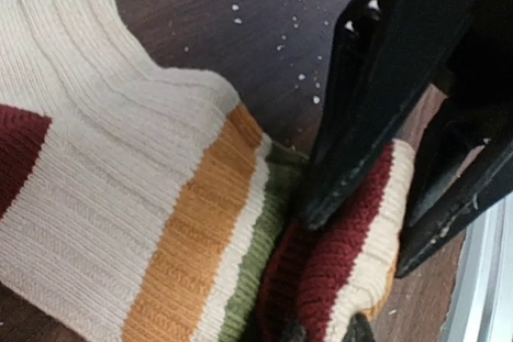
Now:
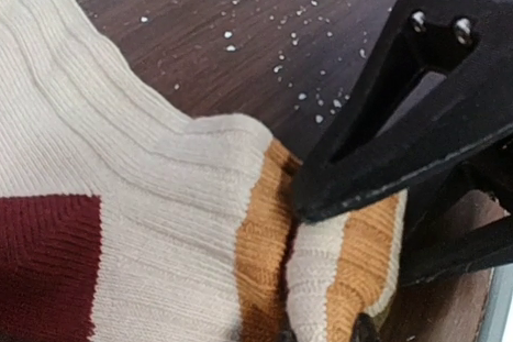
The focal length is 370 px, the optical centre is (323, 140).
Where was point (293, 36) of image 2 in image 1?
[294, 20]
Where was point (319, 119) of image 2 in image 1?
[316, 100]
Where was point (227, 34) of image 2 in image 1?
[235, 7]
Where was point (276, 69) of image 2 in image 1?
[278, 48]
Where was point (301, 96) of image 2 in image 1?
[301, 76]
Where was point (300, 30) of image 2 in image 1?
[300, 14]
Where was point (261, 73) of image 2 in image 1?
[265, 49]
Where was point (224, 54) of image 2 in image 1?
[232, 25]
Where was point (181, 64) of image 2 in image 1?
[191, 28]
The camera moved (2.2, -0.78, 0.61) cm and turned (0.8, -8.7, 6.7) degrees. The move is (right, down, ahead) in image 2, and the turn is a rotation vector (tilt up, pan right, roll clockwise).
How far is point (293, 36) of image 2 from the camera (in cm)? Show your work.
In image 1: (294, 20)
Lens distortion: small
With the camera's turn undone = (294, 20) rotated by (-0.8, 8.7, -6.7) degrees = (337, 27)
Disparity in x = 337 - 293 = 44 px
Pixels from centre = 337 - 323 = 14 px
Depth = (focal length * move right - pixels from centre * move ahead) / disparity = (370 * 2.2 - 14 * 0.61) / 44 = (814 - 8.54) / 44 = 805.46 / 44 = 18.3 cm
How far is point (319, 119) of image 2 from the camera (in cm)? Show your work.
In image 1: (316, 100)
Lens distortion: small
With the camera's turn undone = (316, 100) rotated by (-0.8, 8.7, -6.7) degrees = (368, 103)
Disparity in x = 368 - 319 = 49 px
Pixels from centre = 368 - 323 = 45 px
Depth = (focal length * move right - pixels from centre * move ahead) / disparity = (370 * 2.2 - 45 * 0.61) / 49 = (814 - 27.45) / 49 = 786.55 / 49 = 16.1 cm
